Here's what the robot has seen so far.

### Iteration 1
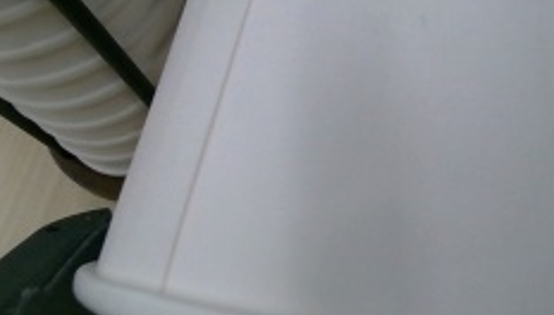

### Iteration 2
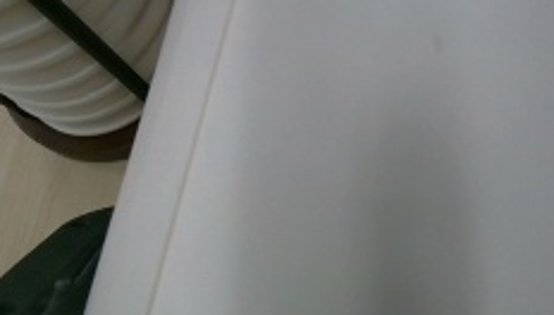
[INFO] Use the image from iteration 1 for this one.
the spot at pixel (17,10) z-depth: 14.5 centimetres
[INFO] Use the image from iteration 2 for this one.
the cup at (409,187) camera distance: 5.7 centimetres
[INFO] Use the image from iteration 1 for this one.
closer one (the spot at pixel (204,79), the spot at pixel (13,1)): The spot at pixel (204,79)
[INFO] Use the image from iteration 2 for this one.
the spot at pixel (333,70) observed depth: 6.2 centimetres
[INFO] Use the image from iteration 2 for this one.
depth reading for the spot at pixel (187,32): 7.5 centimetres
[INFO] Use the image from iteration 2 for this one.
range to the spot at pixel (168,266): 6.0 centimetres
